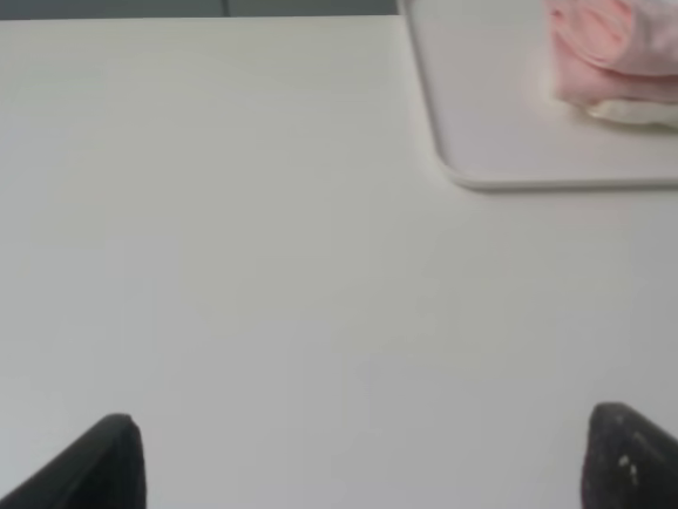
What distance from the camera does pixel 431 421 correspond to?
1.307 feet

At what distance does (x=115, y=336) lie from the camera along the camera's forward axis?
42.2 centimetres

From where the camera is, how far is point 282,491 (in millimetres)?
367

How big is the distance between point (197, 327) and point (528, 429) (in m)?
0.199

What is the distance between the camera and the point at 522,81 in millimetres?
605

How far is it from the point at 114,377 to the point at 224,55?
310mm

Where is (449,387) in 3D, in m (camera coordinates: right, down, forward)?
(0.064, 0.077, 0.413)

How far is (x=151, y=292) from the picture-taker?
1.455 ft

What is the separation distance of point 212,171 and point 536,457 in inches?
11.39

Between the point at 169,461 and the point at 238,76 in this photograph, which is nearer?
the point at 169,461

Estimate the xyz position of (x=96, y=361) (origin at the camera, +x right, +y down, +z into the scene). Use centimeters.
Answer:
(-13.9, 6.2, 41.0)

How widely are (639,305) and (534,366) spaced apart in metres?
0.090

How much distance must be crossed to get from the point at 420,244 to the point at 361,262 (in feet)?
0.143

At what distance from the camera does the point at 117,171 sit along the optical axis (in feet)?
1.668

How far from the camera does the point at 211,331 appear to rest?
428 millimetres

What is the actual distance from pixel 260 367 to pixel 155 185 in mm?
167

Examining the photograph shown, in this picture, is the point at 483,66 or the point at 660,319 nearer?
the point at 660,319

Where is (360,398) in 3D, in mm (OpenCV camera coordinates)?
(12, 82, 405)

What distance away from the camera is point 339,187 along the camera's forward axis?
0.513 m

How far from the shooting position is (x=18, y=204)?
0.482 metres
